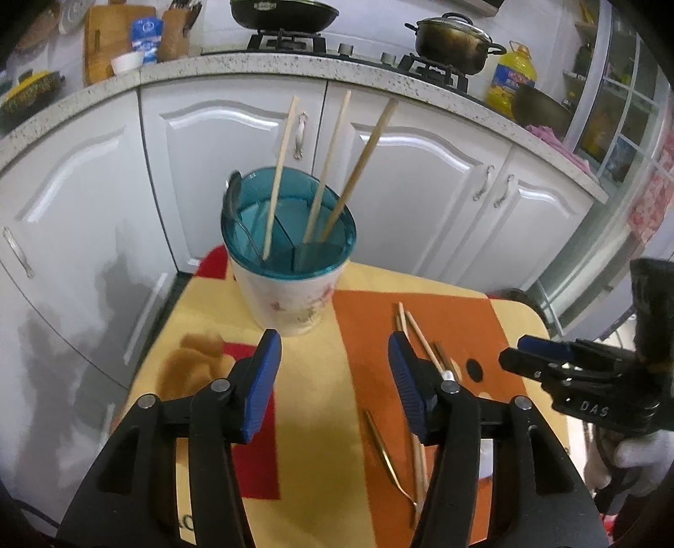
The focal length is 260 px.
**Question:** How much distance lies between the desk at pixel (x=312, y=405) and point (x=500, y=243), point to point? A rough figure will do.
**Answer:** Approximately 733 mm.

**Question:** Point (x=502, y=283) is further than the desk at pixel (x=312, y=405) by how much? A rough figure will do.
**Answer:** Approximately 584 mm.

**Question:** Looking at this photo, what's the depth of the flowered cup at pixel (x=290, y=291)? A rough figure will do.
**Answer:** Approximately 204 mm.

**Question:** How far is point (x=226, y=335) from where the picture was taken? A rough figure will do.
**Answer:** Approximately 268 mm.

